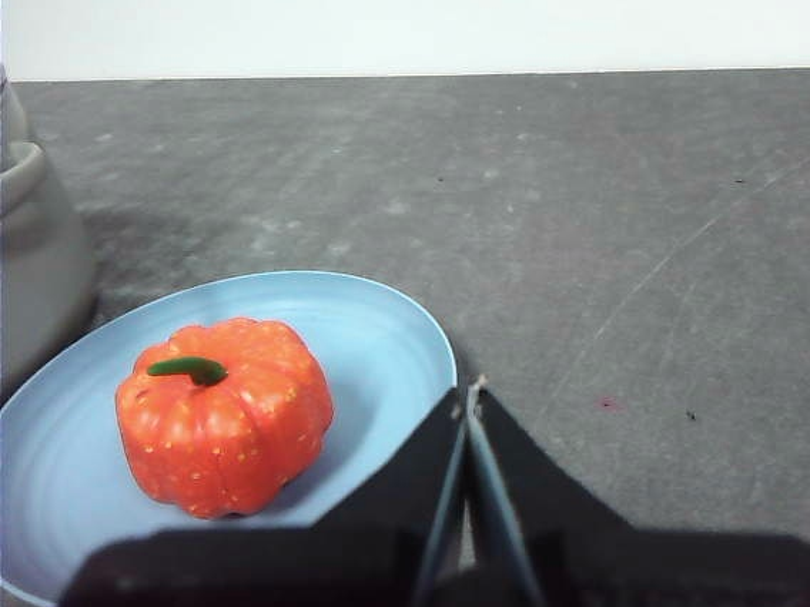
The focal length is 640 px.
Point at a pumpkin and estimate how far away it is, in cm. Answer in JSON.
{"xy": [223, 416], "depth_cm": 23.1}
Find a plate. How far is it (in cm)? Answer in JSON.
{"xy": [384, 341], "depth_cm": 33.5}
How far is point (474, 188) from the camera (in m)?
0.495
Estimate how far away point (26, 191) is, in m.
0.262
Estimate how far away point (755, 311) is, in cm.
34.4
